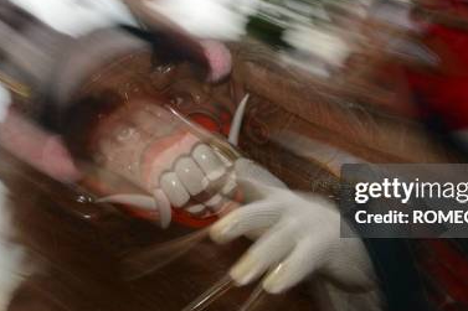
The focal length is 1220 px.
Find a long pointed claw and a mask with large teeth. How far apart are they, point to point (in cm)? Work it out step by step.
Long pointed claw: pixel (162, 254), depth ≈ 151.5 cm
Mask with large teeth: pixel (158, 146), depth ≈ 154.7 cm
Offset in the image plane ≈ 13.4 cm
Depth offset = 154.7 - 151.5 = 3.2 cm
Distance = sqrt(offset in the image plane^2 + depth offset^2) = sqrt(13.4^2 + 3.2^2) = 13.8 cm
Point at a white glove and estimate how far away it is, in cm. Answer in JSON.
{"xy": [289, 236], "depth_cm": 153.6}
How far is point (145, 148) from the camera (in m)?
1.543
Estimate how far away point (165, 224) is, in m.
1.523
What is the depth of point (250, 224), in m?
1.527
